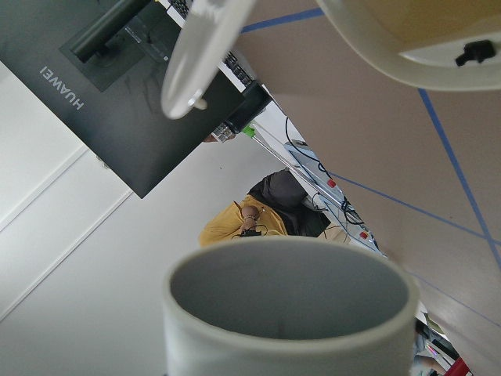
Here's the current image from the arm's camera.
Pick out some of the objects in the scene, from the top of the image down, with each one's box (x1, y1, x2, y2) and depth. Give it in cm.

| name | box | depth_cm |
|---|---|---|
| black computer monitor | [0, 0, 243, 197] | 74.5 |
| black plastic clip | [455, 40, 496, 67] | 14.6 |

